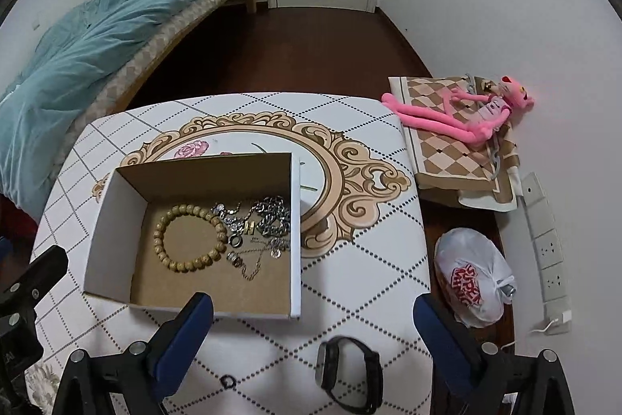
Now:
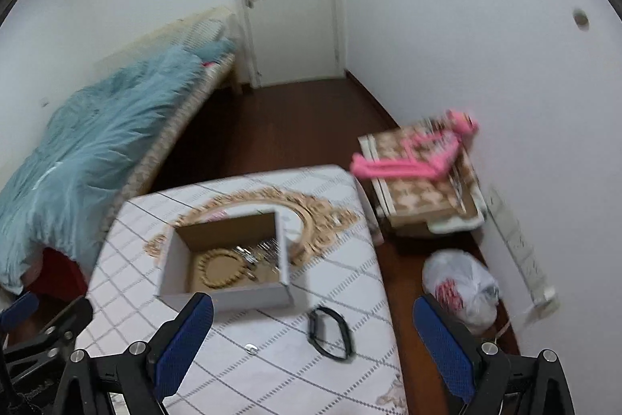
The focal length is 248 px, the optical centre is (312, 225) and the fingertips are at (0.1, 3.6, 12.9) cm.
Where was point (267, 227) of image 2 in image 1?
[268, 176]
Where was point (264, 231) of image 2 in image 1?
[261, 183]
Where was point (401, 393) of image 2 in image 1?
out of view
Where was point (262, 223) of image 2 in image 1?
[260, 169]
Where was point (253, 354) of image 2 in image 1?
[230, 386]
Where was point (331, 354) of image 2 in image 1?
[348, 404]
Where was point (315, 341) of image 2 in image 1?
[328, 386]
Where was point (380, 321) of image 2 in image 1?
[420, 355]
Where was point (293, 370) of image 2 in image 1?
out of view
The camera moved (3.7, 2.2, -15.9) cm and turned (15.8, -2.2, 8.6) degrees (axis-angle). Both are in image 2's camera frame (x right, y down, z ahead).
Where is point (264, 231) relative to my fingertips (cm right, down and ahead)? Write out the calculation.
Same point in image 1: (261, 183)
Lens distortion: small
Corrected for the turn = (261, 183) rotated by (-15.8, 2.2, -8.6) degrees = (271, 259)
Parallax in y = 259 − 231 = 28 px
Pixels from centre = 259 − 225 = 34 px
Depth = (focal length × move down − pixels from centre × move ahead) ÷ parallax = (248 × 2.2 − 34 × (-15.9)) ÷ 28 = (545.6 − (-540.6)) ÷ 28 = 1086.2 ÷ 28 = 38.8 cm
Right of the camera ≈ -7.7 cm
Down from the camera ≈ 1.0 cm
From the fingertips = (right, down, depth) − fingertips = (-7.7, 1.0, 38.8) − (0.1, 3.6, 12.9) = (-7.8, -2.6, 25.9) cm
Between the fingers? no
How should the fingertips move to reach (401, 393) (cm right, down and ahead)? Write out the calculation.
Same point in image 1: out of view, so can't triangulate
Estimated depth ≈ 24.3 cm
Right of the camera ≈ 11.1 cm
Down from the camera ≈ 20.9 cm
From the fingertips = (right, down, depth) − fingertips = (11.1, 20.9, 24.3) − (0.1, 3.6, 12.9) = (11.0, 17.3, 11.4) cm
Between the fingers? no
